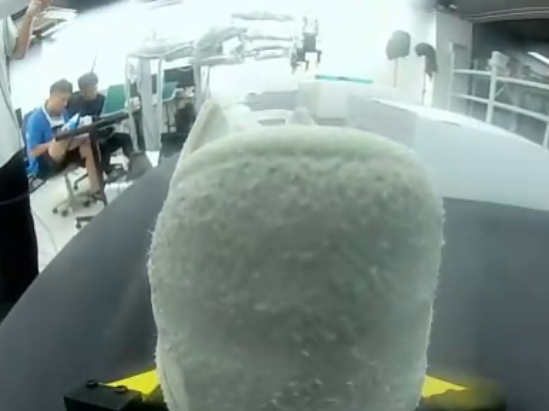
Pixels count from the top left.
Query: Of the point at [438, 71] and the point at [177, 364], which has the smaller depth?
Result: The point at [177, 364].
Query: Which of the point at [188, 410] and the point at [269, 33] is at the greater distance from the camera?
Result: The point at [269, 33].
Query: Quick one: the point at [108, 233] or the point at [464, 299], which is farther out from the camera?
Result: The point at [108, 233].
Query: Say how far the point at [269, 33] is from the point at [108, 233]. [inches] Round it.
Result: Around 92 inches.
Query: If I'm looking through this camera, how far away is the point at [394, 105] (inches)? Round it.
Result: Around 15 inches.
Query: So how far is the point at [464, 299] from the point at [188, 410] (inches)? Round it.
Result: Around 8 inches.
